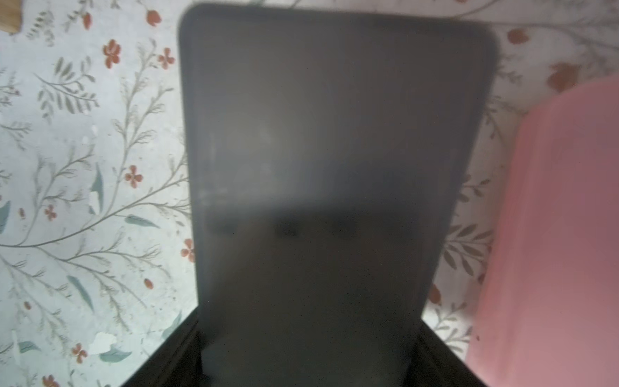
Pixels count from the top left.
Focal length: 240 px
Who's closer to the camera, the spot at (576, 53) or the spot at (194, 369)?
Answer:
The spot at (194, 369)
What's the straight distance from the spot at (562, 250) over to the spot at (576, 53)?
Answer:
~7.8 cm
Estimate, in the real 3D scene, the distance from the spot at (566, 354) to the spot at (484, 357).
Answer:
~3.1 cm
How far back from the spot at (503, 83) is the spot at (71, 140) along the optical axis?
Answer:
~5.9 cm
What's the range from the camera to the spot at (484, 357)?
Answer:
~11.6 cm
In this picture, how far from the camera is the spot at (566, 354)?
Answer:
~10.9 cm
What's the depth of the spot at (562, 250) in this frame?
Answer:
~10.6 cm
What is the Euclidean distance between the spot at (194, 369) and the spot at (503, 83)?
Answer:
~16.0 cm
